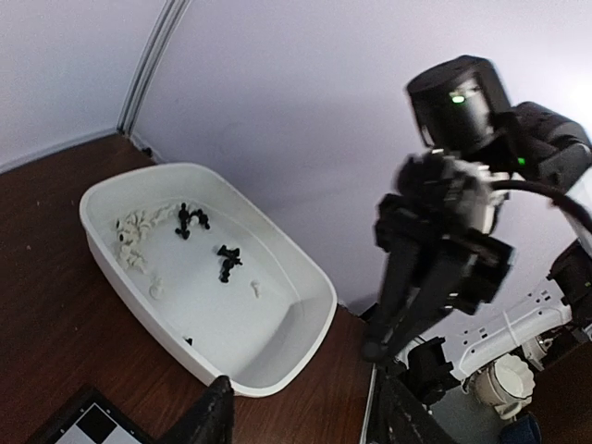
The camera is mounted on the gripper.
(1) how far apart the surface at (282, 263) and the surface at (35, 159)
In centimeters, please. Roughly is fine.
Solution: 49cm
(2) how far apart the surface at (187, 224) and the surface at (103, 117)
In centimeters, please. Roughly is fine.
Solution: 33cm
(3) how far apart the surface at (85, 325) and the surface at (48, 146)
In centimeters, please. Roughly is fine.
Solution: 37cm
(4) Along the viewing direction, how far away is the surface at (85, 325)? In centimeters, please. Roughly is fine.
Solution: 30cm
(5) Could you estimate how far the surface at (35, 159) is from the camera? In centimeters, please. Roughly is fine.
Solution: 39cm
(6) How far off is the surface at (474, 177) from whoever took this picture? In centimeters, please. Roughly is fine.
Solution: 12cm
